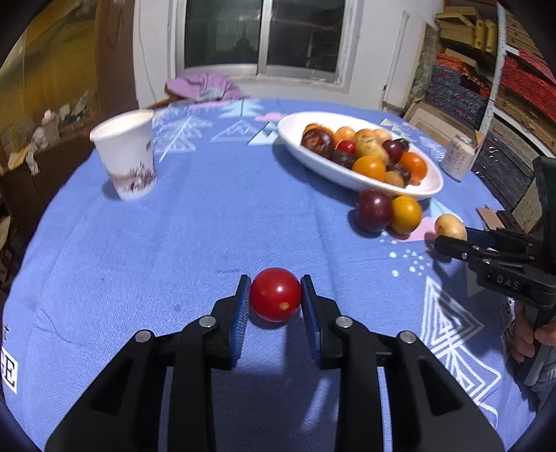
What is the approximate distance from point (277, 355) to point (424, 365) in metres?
0.087

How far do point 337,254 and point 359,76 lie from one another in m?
1.487

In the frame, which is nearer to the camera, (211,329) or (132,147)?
(211,329)

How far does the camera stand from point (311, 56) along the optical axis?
1073 mm

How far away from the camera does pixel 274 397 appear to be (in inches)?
3.65

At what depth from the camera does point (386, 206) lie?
6.67 inches

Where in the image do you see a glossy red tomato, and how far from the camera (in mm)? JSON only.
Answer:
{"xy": [275, 295], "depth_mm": 103}

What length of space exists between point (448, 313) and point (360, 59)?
1525mm

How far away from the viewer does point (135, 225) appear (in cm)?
16.9

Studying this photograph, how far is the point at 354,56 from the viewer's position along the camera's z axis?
986mm

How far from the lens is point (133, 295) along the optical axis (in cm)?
12.4

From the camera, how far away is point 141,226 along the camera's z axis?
0.170 metres

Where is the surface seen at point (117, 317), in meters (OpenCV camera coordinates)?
(-0.108, 0.061, 0.109)

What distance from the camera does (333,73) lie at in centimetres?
116.5

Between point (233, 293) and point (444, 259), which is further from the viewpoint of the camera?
point (444, 259)

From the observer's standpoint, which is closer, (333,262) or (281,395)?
(281,395)

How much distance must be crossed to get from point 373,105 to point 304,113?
134.1 cm

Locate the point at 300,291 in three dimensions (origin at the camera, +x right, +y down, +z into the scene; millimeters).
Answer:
(14, 33, 111)
